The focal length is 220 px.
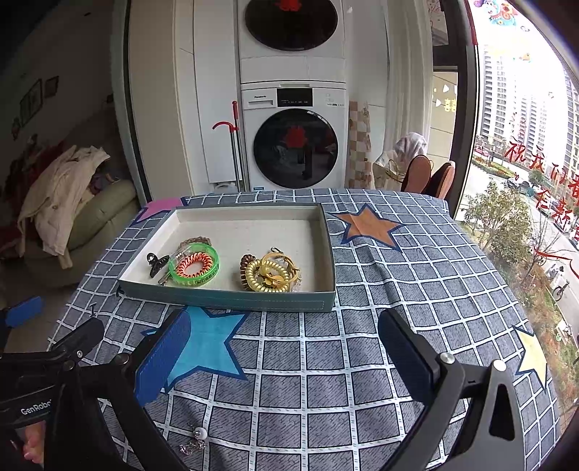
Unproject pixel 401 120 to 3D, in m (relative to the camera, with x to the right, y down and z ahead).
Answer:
(0.633, -0.676, 0.924)

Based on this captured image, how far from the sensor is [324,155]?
4.036ft

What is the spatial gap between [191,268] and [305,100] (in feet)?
3.74

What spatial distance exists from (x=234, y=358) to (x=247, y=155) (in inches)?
48.08

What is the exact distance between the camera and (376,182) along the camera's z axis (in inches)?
40.03

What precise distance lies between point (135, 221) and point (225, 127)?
906 mm

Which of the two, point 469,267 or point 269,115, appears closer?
point 469,267

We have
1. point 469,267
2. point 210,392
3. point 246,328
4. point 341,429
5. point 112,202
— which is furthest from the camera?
point 112,202

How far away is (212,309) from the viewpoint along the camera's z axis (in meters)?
0.25

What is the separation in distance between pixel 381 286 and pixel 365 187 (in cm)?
129.0

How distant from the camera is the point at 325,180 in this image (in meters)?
1.33

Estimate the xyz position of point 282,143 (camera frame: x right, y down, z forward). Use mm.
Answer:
(-3, -597, 1180)

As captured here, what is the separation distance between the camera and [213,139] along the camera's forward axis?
1.18 meters

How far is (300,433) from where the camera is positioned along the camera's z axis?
0.14 metres

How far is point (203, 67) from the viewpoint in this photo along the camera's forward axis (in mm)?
893

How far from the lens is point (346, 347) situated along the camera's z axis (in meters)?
0.21

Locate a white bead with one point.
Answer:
[202, 433]

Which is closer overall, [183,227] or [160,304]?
[160,304]
